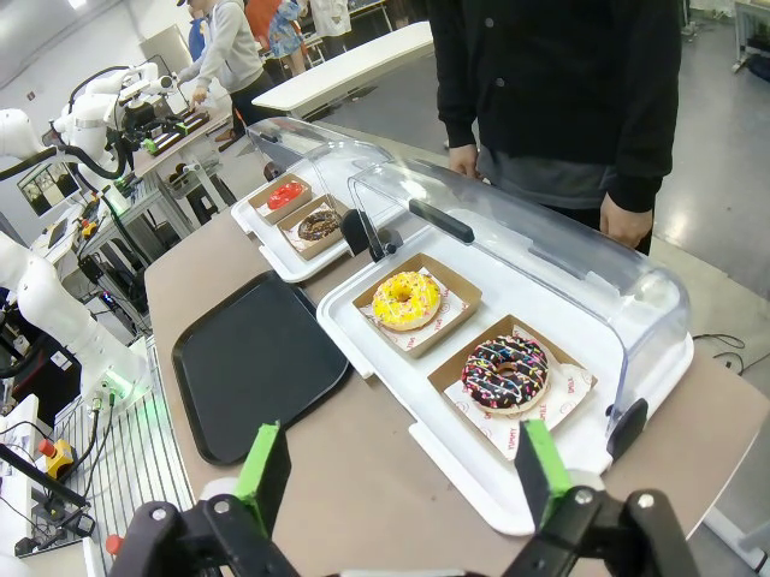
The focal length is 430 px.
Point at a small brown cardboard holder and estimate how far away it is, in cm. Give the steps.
Pixel: (458, 305)
Endpoints: (381, 334), (454, 271)
Apparent size = √((454 - 381)² + (334 - 271)²) = 96 px
Actual size ≈ 13.2 cm
Depth = focal length · actual size / apparent size = 430 · 13.2 / 96 = 59.1 cm
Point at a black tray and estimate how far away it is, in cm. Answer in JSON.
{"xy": [255, 361], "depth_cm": 65.6}
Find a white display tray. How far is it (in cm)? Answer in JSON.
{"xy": [474, 465], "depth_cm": 41.9}
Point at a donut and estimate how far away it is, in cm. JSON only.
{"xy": [507, 369], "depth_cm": 44.2}
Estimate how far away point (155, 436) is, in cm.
81.4
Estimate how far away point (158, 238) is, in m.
2.48
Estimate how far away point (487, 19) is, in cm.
55.0
